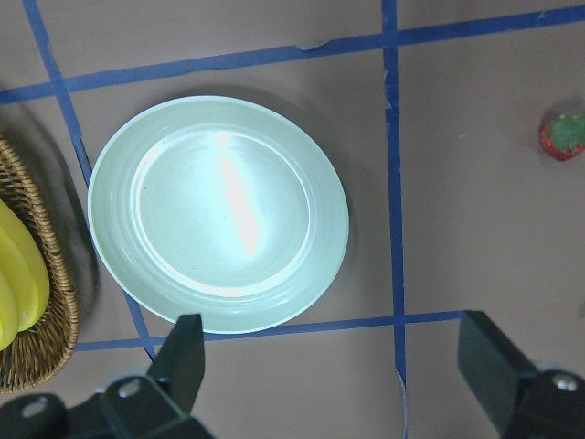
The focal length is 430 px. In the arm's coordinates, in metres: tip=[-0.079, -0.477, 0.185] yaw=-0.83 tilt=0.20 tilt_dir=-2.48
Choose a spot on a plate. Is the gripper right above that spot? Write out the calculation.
Plate: pixel (111, 238)
Going straight down, the gripper lands at: (323, 180)
Error right in the picture ≈ -0.167 m
Error up in the picture ≈ -0.046 m
Picture right, in the arm's axes = (cos(yaw), sin(yaw)) = (cos(-0.83), sin(-0.83)) = (0.675, -0.738)
Picture up, in the arm's axes = (-sin(yaw), cos(yaw)) = (0.738, 0.675)
Move = error right · picture right + error up · picture up = -0.167 · (0.675, -0.738) + (-0.046) · (0.738, 0.675) = (-0.147, 0.092) m
Goal = tip + move = (-0.079, -0.477) + (-0.147, 0.092) = (-0.226, -0.385) m
Distance to move = √((-0.147)² + 0.092²) = 0.173 m
Lined up (within 0.02 m)? 0.173 ≥ 0.02, so no
